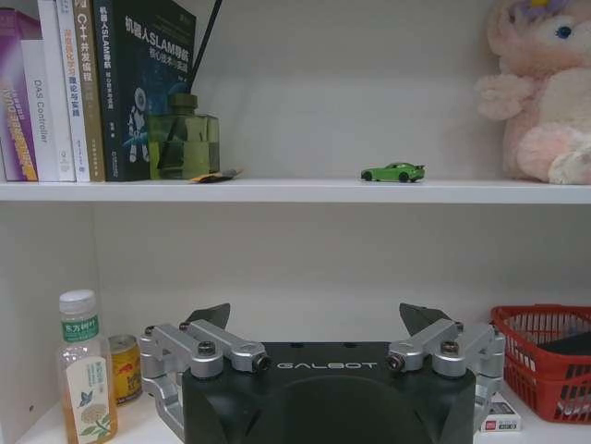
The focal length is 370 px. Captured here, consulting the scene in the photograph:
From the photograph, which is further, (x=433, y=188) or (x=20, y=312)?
(x=20, y=312)

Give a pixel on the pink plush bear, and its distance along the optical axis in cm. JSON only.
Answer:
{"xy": [540, 92], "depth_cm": 50.4}

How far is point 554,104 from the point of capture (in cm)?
49.1

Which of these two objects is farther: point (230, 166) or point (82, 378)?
point (230, 166)

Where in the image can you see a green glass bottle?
[184,144]

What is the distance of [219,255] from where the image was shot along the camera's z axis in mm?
660

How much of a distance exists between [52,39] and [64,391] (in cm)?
42.9

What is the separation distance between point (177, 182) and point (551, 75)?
53.0 cm

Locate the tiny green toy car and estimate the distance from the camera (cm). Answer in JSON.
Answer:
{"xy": [393, 172], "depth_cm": 46.1}

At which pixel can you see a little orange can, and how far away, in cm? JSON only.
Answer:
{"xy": [124, 366], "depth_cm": 55.4}

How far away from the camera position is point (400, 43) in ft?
1.929

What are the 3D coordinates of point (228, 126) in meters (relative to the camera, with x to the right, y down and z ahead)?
(-0.119, -0.172, 0.620)

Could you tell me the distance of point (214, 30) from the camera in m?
0.591

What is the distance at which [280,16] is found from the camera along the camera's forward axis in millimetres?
584

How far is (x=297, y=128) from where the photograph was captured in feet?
2.027

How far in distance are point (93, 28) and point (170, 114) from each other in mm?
129

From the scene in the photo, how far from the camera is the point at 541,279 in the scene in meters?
0.655

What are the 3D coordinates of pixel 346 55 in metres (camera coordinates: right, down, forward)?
(0.080, -0.281, 0.594)

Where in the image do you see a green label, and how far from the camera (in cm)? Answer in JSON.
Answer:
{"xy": [80, 328], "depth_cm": 45.4}

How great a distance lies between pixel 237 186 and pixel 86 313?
26.1cm

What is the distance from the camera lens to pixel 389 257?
0.653 metres

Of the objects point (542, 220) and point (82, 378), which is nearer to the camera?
point (82, 378)
